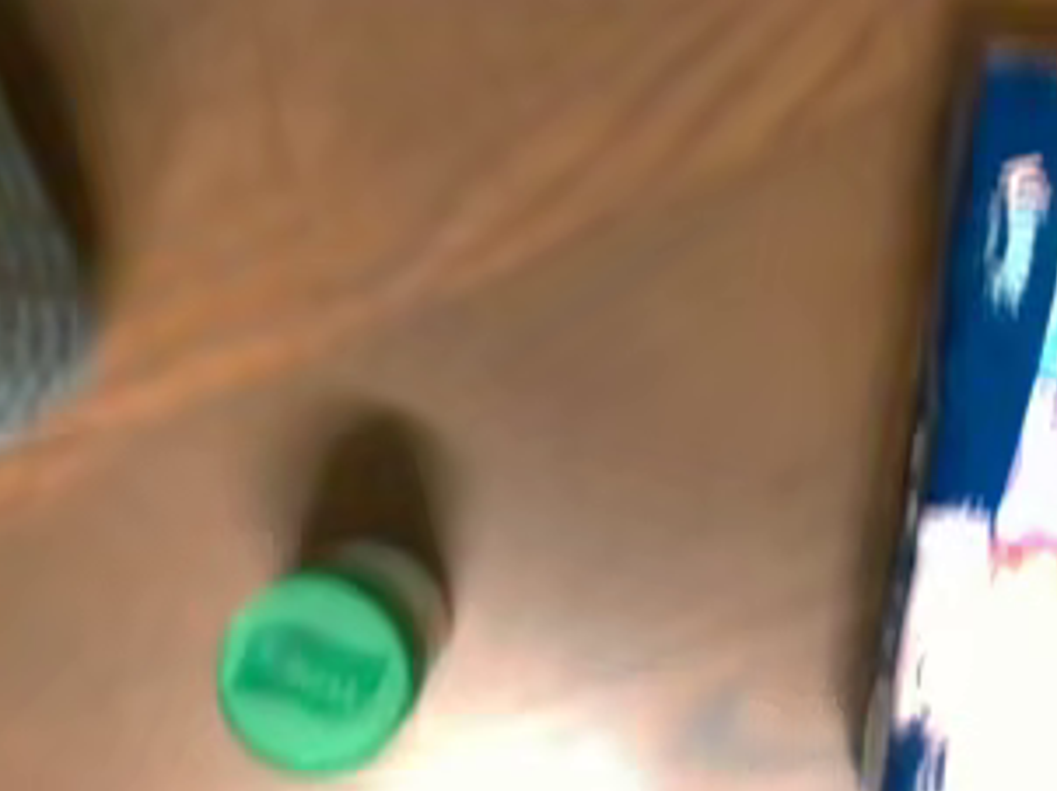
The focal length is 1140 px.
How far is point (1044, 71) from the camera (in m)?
0.37
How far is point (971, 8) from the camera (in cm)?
42.1
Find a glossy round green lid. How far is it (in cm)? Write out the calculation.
Pixel: (320, 649)
Endpoints: (245, 746), (386, 605)
Apparent size = √((386 − 245)² + (746 − 605)²) = 199 px
Physical size ≈ 6.7 cm
Depth = focal length × physical size / apparent size = 1140 × 6.7 / 199 = 38.4 cm
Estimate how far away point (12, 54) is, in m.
0.46
